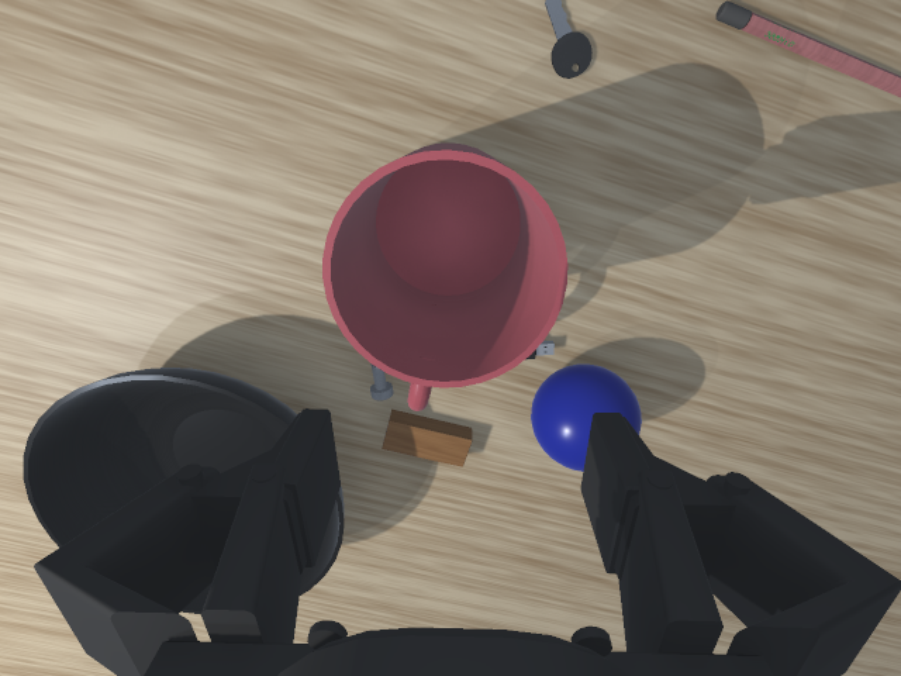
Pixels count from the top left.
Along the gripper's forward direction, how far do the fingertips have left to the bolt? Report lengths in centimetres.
16.6 cm
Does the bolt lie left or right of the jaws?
Left
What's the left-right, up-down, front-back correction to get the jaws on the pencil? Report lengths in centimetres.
17.3 cm to the right; 10.6 cm up; 18.3 cm forward
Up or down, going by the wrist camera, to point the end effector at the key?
Up
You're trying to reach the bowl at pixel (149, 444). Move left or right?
Left
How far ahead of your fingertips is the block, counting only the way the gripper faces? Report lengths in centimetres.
16.1 cm
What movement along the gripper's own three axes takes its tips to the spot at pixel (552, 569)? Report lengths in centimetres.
8.1 cm to the right; 27.4 cm down; 17.2 cm forward
